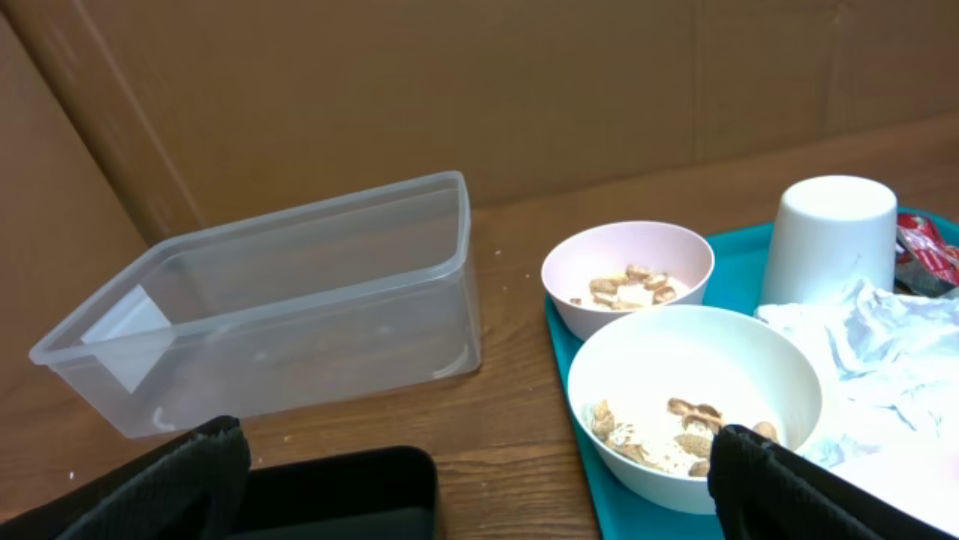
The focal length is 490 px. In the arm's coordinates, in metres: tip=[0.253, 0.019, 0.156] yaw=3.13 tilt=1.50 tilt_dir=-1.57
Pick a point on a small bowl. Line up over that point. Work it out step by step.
Small bowl: at (661, 246)
Where the gripper would land: below the picture
Gap right in the picture ≈ 0.120 m
Gap up in the picture ≈ 0.279 m
Picture right, in the arm's axes = (cos(yaw), sin(yaw)) = (cos(3.13), sin(3.13)) = (-1.000, 0.012)
Picture up, in the arm's axes = (-sin(yaw), cos(yaw)) = (-0.012, -1.000)
Move = gap right × picture right + gap up × picture up = 0.120 × (-1.000, 0.012) + 0.279 × (-0.012, -1.000) = (-0.123, -0.278) m
Target = tip + move = (0.253, 0.019) + (-0.123, -0.278) = (0.130, -0.259) m
Distance to move = √((-0.123)² + (-0.278)²) = 0.304 m
Lined up before the move (within 0.02 m)? 0.304 ≥ 0.02, so no
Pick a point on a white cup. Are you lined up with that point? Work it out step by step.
White cup: at (833, 233)
Where the gripper would land: below the picture
Gap right in the picture ≈ 0.190 m
Gap up in the picture ≈ 0.185 m
Picture right, in the arm's axes = (cos(yaw), sin(yaw)) = (cos(3.13), sin(3.13)) = (-1.000, 0.012)
Picture up, in the arm's axes = (-sin(yaw), cos(yaw)) = (-0.012, -1.000)
Move = gap right × picture right + gap up × picture up = 0.190 × (-1.000, 0.012) + 0.185 × (-0.012, -1.000) = (-0.192, -0.183) m
Target = tip + move = (0.253, 0.019) + (-0.192, -0.183) = (0.061, -0.164) m
Distance to move = √((-0.192)² + (-0.183)²) = 0.265 m
Lined up (within 0.02 m)? 0.265 ≥ 0.02, so no
